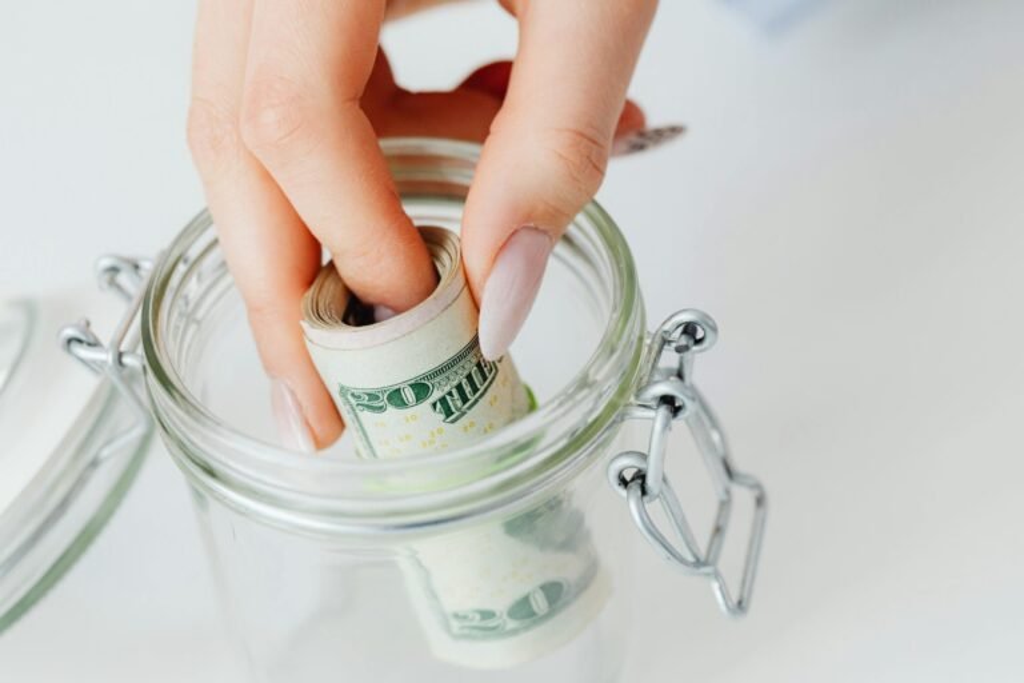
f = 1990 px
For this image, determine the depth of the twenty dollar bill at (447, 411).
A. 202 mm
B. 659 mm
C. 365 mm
C. 365 mm
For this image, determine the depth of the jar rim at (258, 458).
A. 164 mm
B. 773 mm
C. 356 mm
C. 356 mm
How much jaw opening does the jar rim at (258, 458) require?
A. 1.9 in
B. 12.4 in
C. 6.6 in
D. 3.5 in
D. 3.5 in
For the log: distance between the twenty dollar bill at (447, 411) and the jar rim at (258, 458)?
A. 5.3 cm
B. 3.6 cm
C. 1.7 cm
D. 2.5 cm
B. 3.6 cm
